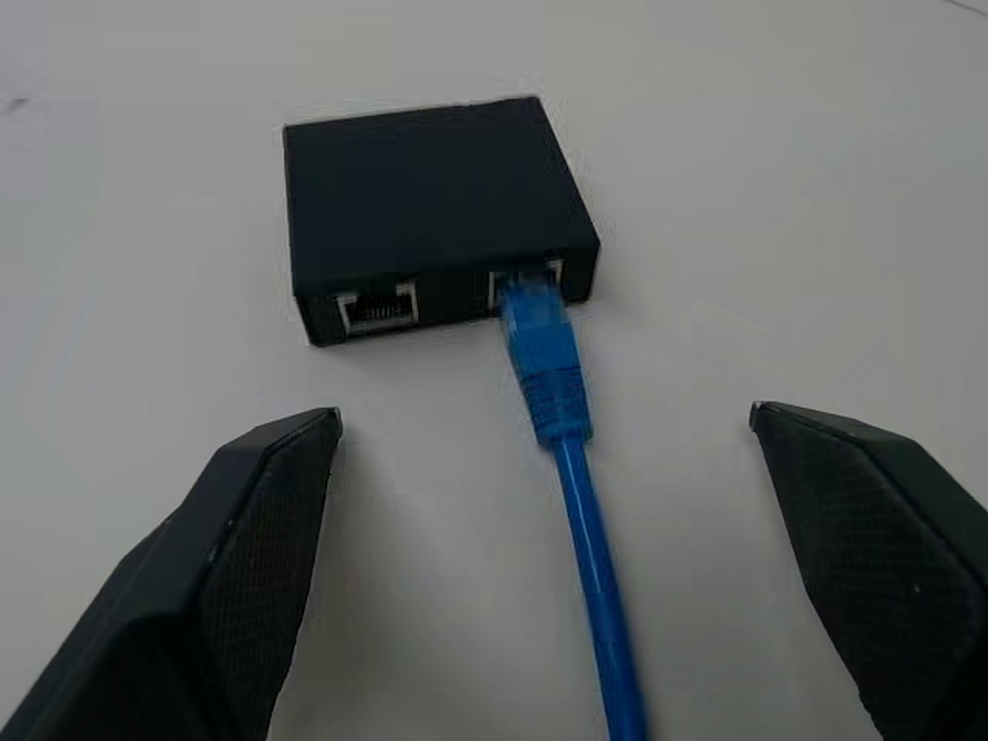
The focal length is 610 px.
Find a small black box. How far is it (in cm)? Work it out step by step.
Pixel: (431, 210)
Opposite edges: (288, 239), (577, 190)
Apparent span = sqrt((577 - 288)^2 + (239 - 190)^2) = 293 px
Physical span ≈ 5.7 cm
Distance from the camera = focal length * physical span / apparent span = 610 * 5.7 / 293 = 11.9 cm
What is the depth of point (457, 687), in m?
0.090
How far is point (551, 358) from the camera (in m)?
0.108
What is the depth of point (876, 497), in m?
0.069
